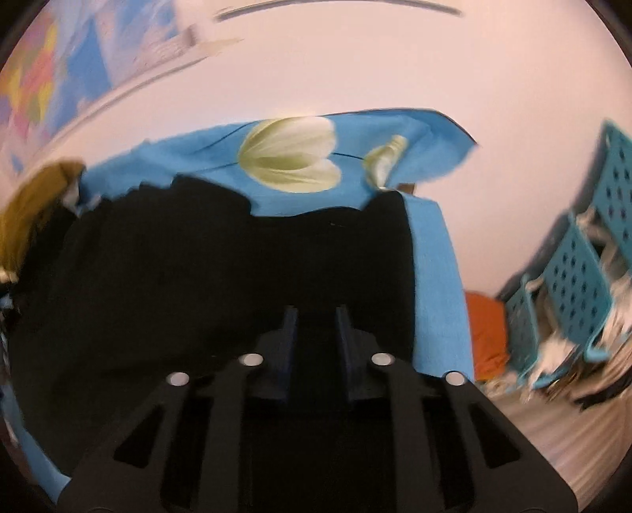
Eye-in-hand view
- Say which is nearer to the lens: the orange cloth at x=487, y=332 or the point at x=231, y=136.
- The point at x=231, y=136
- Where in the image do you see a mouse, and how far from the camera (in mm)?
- Not in frame
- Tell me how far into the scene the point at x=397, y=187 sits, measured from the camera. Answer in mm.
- 227 millimetres
